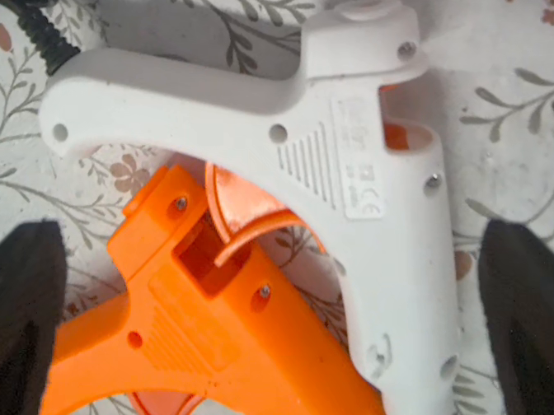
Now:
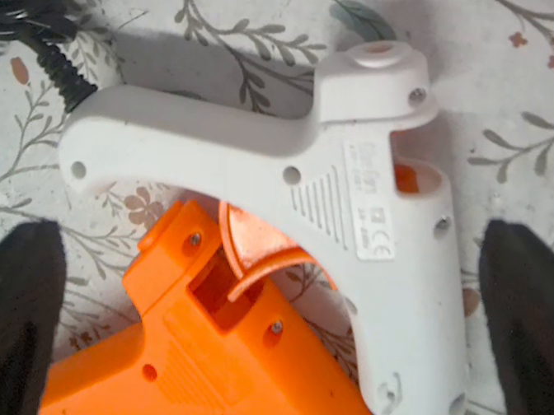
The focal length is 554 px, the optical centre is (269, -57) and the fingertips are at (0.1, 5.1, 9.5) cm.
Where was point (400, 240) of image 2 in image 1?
[390, 198]
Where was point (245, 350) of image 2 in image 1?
[231, 315]
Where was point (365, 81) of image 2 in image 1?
[353, 34]
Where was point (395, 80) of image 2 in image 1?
[384, 33]
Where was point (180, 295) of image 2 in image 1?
[166, 260]
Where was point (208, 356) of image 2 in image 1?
[194, 321]
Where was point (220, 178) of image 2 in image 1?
[205, 138]
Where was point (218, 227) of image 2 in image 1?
[205, 191]
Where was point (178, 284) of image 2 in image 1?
[163, 249]
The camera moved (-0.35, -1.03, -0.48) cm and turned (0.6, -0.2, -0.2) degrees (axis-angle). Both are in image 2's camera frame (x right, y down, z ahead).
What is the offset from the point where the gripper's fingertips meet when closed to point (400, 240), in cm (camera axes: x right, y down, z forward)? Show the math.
In image 1: (390, 198)
Lens distortion: small, but non-square pixels can throw off triangulation
Depth ≈ 14.3 cm
Right of the camera ≈ 3.4 cm
Down from the camera ≈ 7.2 cm
Offset = (right, down, depth) - fingertips = (3.4, 7.2, 14.3) - (0.1, 5.1, 9.5) = (3.3, 2.1, 4.8) cm
Is that point where the fingertips would close? no
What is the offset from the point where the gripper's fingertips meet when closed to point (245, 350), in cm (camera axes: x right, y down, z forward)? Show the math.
In image 1: (231, 315)
Lens distortion: small, but non-square pixels can throw off triangulation
Depth ≈ 15.8 cm
Right of the camera ≈ -0.7 cm
Down from the camera ≈ 10.9 cm
Offset = (right, down, depth) - fingertips = (-0.7, 10.9, 15.8) - (0.1, 5.1, 9.5) = (-0.8, 5.8, 6.3) cm
Is that point where the fingertips would close? no
